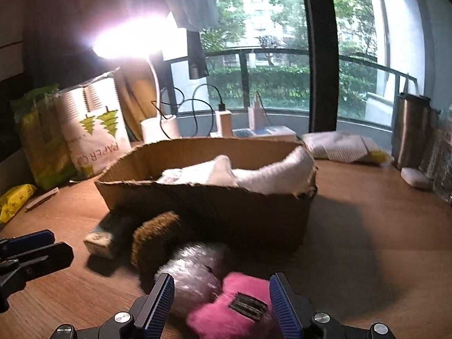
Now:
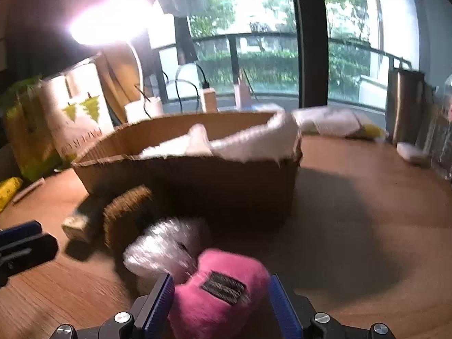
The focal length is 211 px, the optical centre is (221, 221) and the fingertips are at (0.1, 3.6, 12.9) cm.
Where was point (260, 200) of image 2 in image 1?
[278, 228]
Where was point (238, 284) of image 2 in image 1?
[261, 304]
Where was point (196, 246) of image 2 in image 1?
[221, 269]
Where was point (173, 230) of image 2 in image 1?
[200, 254]
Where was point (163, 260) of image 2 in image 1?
[194, 282]
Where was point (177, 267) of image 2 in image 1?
[206, 288]
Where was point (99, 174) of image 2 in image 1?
[123, 193]
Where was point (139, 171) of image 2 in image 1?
[164, 195]
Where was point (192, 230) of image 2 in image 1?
[218, 254]
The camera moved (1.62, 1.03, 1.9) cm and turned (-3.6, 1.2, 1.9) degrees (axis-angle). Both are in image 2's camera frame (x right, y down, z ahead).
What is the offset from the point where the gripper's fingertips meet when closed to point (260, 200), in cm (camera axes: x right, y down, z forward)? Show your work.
Same point in image 1: (278, 228)
Lens distortion: small
Without the rotation = (278, 228) rotated by (3.6, -1.2, -1.9) degrees = (273, 213)
Parallax in x = 273 − 260 = 13 px
Pixels from centre = 273 − 221 = 52 px
Depth = (focal length × move right − pixels from centre × move ahead) ÷ parallax = (211 × 1.62 − 52 × 1.9) ÷ 13 = (341.82 − 98.8) ÷ 13 = 243.02 ÷ 13 = 18.7 cm
Right of the camera = (x − centre x) × depth ÷ focal length = (260 − 221) × 18.7 ÷ 211 = 3.5 cm
Down from the camera = (y − centre y) × depth ÷ focal length = (200 − 221) × 18.7 ÷ 211 = -1.9 cm
From the fingertips = (right, down, depth) − fingertips = (3.5, -1.9, 18.7) − (0.1, 3.6, 12.9) = (3.4, -5.5, 5.8) cm
Is that point where the fingertips would close? no
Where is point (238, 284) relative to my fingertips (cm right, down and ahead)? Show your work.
Same point in image 1: (261, 304)
Lens distortion: too large to triangulate
Depth by eye ≈ 11.8 cm
Right of the camera ≈ 1.0 cm
Down from the camera ≈ 3.7 cm
From the fingertips = (right, down, depth) − fingertips = (1.0, 3.7, 11.8) − (0.1, 3.6, 12.9) = (0.9, 0.1, -1.1) cm
Is that point where the fingertips would close? yes
